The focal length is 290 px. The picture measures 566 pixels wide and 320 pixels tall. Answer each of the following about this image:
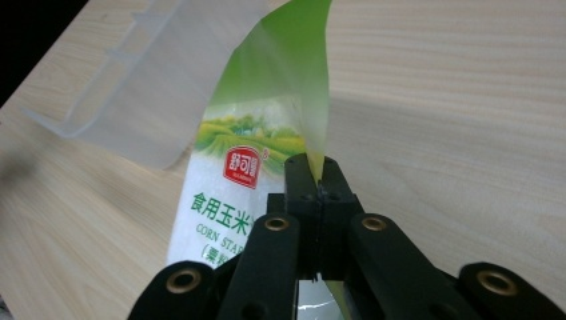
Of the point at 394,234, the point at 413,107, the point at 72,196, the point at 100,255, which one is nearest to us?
the point at 394,234

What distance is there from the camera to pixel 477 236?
16.0cm

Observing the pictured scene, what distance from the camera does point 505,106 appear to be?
0.183 metres

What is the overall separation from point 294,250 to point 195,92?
232 millimetres

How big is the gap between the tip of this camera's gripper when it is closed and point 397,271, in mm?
60

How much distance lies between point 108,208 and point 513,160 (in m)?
0.337

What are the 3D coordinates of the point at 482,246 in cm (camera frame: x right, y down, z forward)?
(11.0, 4.7, 15.8)

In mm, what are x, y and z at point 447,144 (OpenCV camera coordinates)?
(107, -10, 187)

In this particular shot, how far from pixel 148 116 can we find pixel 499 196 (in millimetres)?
246

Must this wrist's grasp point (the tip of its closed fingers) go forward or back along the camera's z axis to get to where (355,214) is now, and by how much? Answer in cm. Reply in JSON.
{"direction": "back", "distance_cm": 3.5}

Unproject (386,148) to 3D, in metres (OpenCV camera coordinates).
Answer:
(0.072, -0.008, 0.202)

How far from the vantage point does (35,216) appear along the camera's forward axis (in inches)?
13.27

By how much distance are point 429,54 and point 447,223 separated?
0.130 meters

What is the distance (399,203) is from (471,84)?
0.320 feet

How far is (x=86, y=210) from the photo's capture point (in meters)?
0.304

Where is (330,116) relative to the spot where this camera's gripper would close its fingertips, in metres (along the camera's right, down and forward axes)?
(0.029, -0.041, 0.119)

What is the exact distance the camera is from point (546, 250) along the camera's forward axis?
0.482ft

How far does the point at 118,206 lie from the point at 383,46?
0.288m

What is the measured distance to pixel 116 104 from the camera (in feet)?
0.669

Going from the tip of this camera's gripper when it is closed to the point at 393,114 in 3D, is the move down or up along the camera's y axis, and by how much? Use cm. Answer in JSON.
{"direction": "up", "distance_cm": 4.0}

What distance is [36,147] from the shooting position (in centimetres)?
40.7

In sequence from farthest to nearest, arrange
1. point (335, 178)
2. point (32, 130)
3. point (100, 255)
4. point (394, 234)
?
point (32, 130) → point (100, 255) → point (335, 178) → point (394, 234)

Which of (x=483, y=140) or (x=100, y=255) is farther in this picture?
(x=100, y=255)

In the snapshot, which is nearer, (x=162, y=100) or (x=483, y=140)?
(x=483, y=140)

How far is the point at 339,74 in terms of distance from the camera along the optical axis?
0.807 feet

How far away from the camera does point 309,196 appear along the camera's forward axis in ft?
0.268

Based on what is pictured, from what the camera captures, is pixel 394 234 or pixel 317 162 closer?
pixel 394 234
